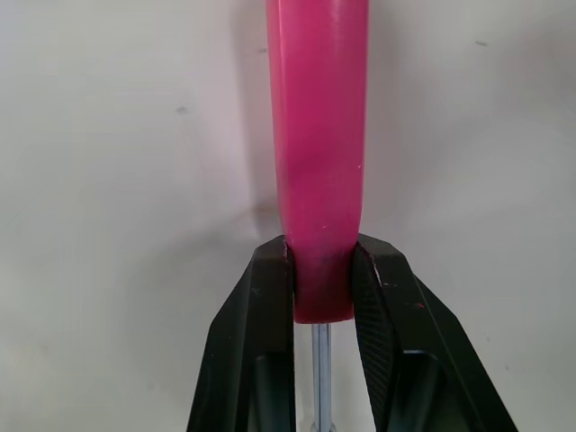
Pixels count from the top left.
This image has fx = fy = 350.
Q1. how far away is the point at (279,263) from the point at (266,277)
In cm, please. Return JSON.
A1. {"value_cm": 0.5}

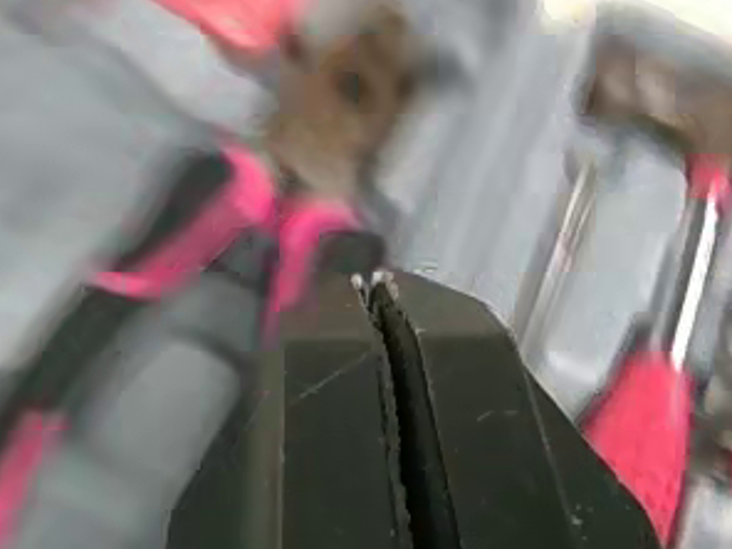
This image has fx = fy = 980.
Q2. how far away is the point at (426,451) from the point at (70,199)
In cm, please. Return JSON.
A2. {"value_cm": 15.4}

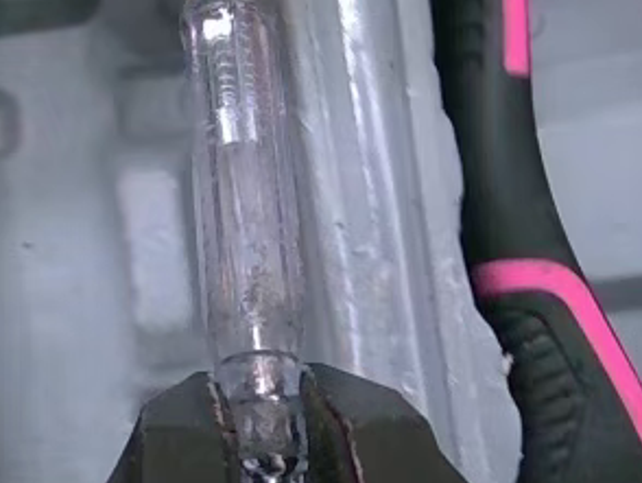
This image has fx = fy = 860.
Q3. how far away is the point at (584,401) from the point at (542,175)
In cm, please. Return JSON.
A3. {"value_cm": 3.2}

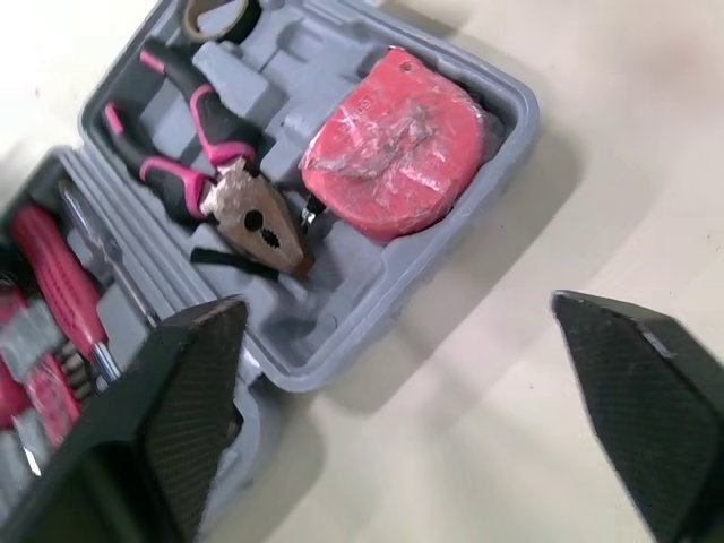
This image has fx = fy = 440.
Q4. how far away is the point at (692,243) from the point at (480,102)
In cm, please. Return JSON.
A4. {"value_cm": 7.1}

